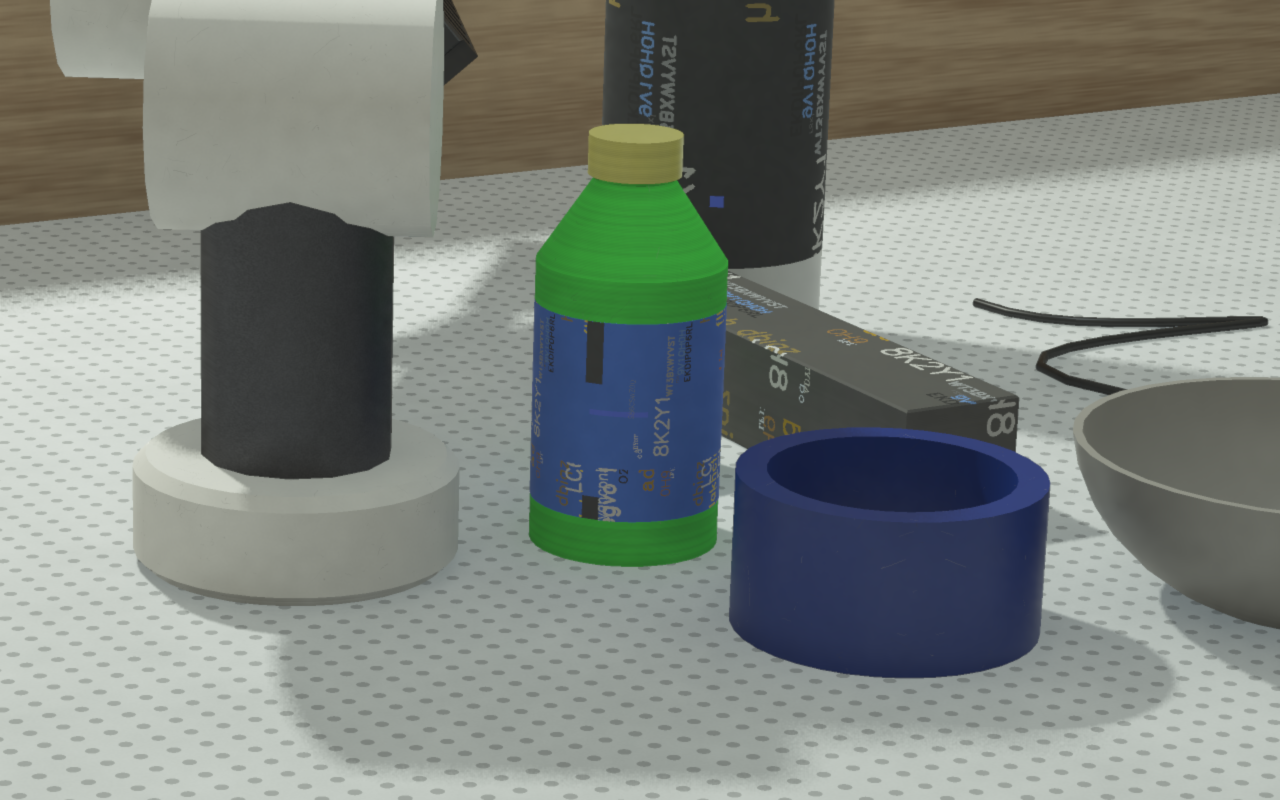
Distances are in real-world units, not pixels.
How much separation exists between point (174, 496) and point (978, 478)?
247mm

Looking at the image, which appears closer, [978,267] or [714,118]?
[714,118]

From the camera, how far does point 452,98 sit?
1605 millimetres

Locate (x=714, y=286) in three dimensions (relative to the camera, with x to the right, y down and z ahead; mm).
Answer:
(23, -36, 1072)

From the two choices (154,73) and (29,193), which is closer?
(154,73)

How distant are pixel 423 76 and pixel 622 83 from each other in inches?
11.80

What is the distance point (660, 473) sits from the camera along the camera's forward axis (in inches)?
42.37

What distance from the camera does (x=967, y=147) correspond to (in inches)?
67.89

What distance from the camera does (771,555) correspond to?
100.3 centimetres

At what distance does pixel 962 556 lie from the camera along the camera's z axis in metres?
0.988

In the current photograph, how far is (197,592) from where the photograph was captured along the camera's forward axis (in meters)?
1.043

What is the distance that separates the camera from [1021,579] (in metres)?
1.006

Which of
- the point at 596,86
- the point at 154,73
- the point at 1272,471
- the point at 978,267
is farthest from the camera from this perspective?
the point at 596,86

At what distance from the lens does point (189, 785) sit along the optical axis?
0.901 meters

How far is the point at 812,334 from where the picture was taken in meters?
1.207

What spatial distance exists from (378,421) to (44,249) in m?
0.442

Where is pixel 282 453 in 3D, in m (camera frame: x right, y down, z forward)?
(-0.109, 0.016, 1.042)

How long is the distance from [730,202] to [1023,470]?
0.938 feet

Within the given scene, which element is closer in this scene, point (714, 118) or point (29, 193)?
point (714, 118)

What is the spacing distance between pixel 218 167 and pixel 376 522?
0.118 meters

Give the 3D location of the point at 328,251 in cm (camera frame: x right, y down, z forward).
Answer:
(-9.4, -4.5, 102.7)

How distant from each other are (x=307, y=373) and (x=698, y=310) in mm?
125

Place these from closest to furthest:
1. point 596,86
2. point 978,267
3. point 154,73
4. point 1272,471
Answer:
point 154,73 → point 1272,471 → point 978,267 → point 596,86
